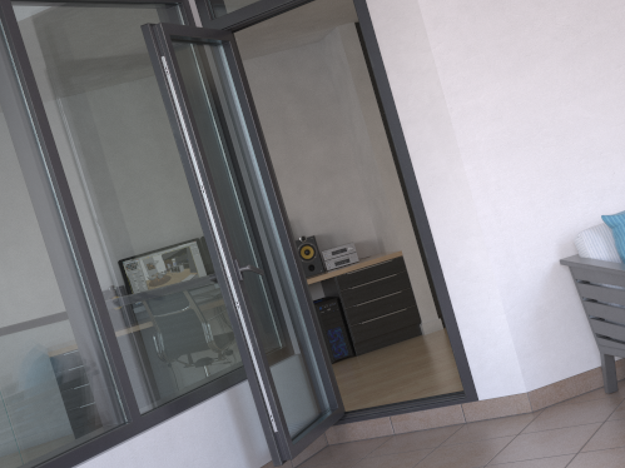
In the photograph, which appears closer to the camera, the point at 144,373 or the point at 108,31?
the point at 144,373

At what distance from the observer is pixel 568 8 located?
17.2 feet

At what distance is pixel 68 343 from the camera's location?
4.44 meters

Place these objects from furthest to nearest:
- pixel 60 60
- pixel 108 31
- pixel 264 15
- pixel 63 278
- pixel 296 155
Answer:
1. pixel 296 155
2. pixel 264 15
3. pixel 108 31
4. pixel 60 60
5. pixel 63 278

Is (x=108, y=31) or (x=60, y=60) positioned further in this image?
(x=108, y=31)

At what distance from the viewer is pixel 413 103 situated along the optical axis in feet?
16.9

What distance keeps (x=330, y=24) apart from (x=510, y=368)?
4.76m

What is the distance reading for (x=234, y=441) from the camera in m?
5.07

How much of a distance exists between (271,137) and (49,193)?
5359 mm

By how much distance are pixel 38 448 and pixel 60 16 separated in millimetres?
1868

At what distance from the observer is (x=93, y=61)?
4987 mm

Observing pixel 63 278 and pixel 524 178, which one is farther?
pixel 524 178

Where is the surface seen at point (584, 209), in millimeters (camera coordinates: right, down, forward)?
(1282, -115, 5202)

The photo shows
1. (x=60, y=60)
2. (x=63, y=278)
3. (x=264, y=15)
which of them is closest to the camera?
(x=63, y=278)

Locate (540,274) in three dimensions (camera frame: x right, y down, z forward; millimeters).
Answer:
(1064, 190, 5138)

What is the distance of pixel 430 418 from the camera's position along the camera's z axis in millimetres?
5367

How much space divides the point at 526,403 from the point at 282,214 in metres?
1.52

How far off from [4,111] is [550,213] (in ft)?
8.04

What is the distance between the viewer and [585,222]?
17.1 feet

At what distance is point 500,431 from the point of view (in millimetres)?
4928

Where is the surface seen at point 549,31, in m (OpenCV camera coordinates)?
(1.10, -0.94, 5.20)

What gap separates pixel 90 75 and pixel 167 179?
1.94 feet

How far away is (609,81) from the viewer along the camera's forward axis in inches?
207
